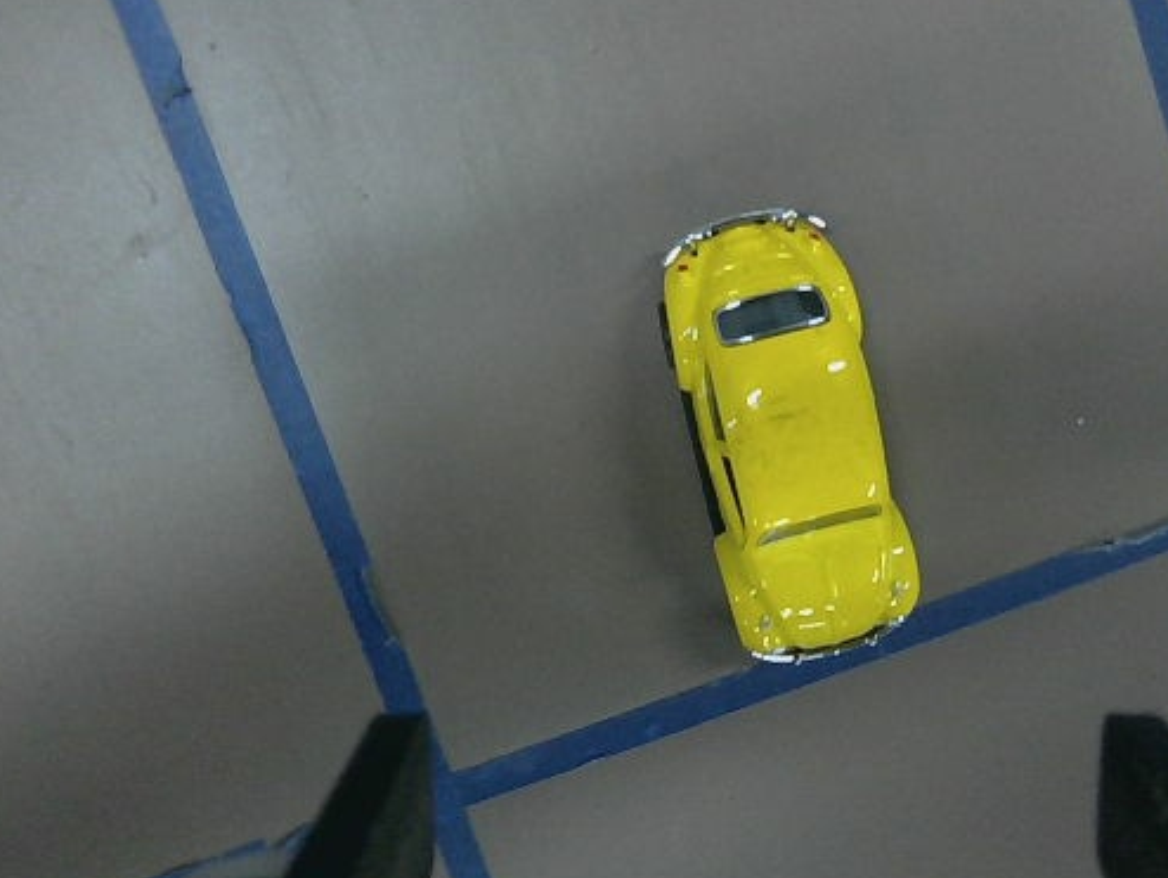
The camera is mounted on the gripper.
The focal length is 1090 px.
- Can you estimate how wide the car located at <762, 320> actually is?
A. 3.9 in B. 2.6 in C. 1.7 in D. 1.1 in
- C
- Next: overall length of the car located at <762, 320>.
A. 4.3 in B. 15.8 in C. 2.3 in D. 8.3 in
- A
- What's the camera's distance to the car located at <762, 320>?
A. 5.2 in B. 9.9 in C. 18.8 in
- B
